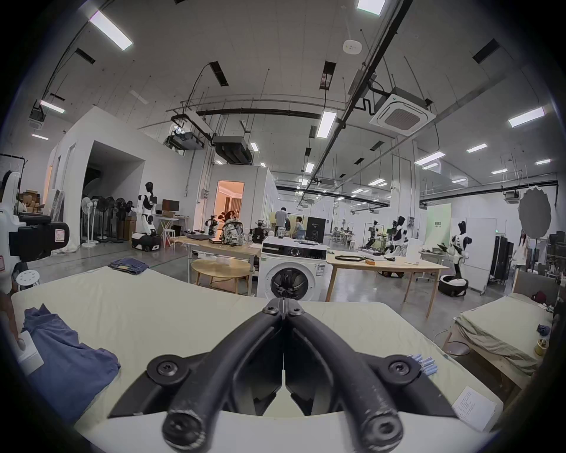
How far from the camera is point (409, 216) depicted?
532.0cm

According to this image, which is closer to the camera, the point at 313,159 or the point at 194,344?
the point at 194,344

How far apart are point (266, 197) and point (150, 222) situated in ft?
15.86

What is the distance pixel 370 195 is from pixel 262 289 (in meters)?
8.35

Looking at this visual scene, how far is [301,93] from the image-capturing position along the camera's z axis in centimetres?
423.0

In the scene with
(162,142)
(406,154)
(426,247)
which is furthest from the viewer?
(406,154)

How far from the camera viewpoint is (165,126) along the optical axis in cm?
466.4

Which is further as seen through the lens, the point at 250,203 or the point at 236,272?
the point at 250,203

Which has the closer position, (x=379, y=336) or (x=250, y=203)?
(x=379, y=336)

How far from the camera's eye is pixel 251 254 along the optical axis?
1453 millimetres

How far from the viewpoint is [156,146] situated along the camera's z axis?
3.88m

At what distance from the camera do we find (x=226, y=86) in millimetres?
4019

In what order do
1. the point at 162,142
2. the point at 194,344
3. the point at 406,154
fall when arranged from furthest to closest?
the point at 406,154 > the point at 162,142 > the point at 194,344

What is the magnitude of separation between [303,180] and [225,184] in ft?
13.01

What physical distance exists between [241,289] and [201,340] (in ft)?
5.82

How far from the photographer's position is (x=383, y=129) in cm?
510.1

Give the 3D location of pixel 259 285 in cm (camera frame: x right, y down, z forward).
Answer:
(-21.6, 53.5, 146.8)

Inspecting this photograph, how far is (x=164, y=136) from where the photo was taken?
4605mm

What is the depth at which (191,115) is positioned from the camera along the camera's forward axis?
3163 millimetres

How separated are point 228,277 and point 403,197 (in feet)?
21.98

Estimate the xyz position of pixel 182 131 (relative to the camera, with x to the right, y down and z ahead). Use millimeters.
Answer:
(-3350, -3173, 4333)

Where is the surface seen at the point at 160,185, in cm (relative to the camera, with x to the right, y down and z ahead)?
(-400.8, -135.7, 443.0)

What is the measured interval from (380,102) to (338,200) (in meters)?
5.90
